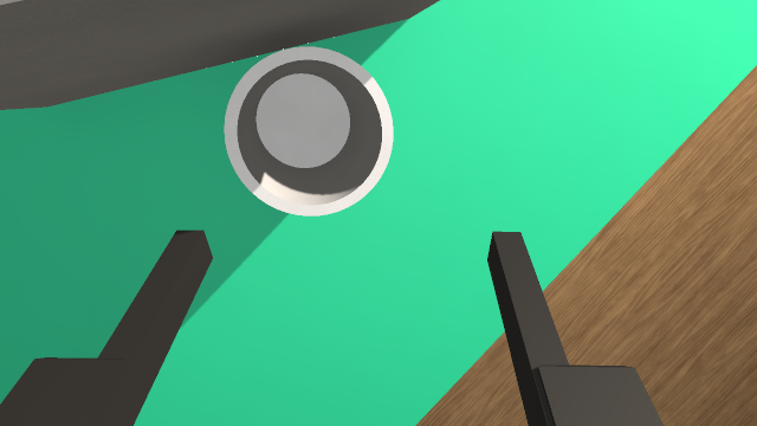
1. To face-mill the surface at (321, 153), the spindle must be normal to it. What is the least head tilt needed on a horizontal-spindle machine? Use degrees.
Roughly 90°.
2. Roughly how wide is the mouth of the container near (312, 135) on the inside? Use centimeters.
Roughly 5 centimetres.
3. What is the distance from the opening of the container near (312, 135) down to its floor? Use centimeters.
Roughly 7 centimetres.
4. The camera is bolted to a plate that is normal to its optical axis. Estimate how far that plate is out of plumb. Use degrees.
Roughly 71°.
